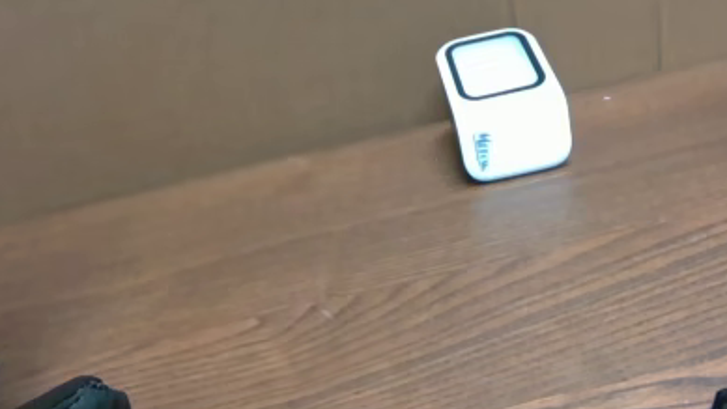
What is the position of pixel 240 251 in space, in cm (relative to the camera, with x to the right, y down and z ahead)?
(-9.7, 3.7, 49.5)

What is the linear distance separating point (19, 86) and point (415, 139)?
0.395 meters

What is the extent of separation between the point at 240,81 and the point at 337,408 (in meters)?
0.390

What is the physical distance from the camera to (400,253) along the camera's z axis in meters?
0.438

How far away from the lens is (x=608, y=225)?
1.332 ft

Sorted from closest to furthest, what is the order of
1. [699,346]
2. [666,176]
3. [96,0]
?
[699,346]
[666,176]
[96,0]

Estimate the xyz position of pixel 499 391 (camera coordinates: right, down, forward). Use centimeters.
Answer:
(7.0, 9.6, 30.8)

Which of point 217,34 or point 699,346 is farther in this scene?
point 217,34

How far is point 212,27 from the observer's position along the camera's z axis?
592mm

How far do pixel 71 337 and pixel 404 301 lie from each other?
24.2 cm

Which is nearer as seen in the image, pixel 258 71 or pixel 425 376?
pixel 425 376

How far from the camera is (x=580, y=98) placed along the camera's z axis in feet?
1.960

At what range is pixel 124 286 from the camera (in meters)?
0.489

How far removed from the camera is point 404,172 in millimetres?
545

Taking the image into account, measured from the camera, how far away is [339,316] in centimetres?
39.3

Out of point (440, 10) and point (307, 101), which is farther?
point (307, 101)

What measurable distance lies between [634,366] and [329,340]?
17.5 centimetres

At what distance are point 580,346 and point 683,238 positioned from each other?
0.118m

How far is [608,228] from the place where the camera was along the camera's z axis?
1.318 feet

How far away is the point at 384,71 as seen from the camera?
0.612 meters

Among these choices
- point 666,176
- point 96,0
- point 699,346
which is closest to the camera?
point 699,346

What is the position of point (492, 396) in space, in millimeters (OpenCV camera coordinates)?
(66, 98, 305)

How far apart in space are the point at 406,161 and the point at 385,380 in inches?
10.53
